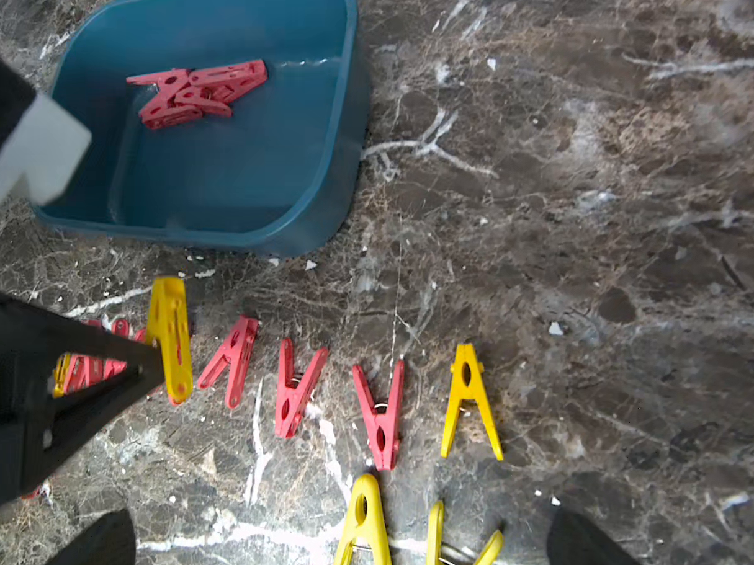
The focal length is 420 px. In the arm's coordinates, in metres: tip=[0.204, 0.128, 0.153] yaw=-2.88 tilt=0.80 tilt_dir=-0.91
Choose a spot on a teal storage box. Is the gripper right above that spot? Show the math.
Teal storage box: at (345, 102)
Spot straight below the gripper: (440, 461)
Gap right in the picture ≈ -0.030 m
Gap up in the picture ≈ 0.173 m
Picture right, in the arm's axes = (cos(yaw), sin(yaw)) = (cos(-2.88), sin(-2.88)) = (-0.966, -0.259)
Picture up, in the arm's axes = (-sin(yaw), cos(yaw)) = (0.259, -0.966)
Move = gap right × picture right + gap up × picture up = -0.030 × (-0.966, -0.259) + 0.173 × (0.259, -0.966) = (0.074, -0.159) m
Goal = tip + move = (0.204, 0.128) + (0.074, -0.159) = (0.278, -0.031) m
Length of the move = √(0.074² + (-0.159)²) = 0.175 m
Lined up (within 0.02 m)? 0.175 ≥ 0.02, so no
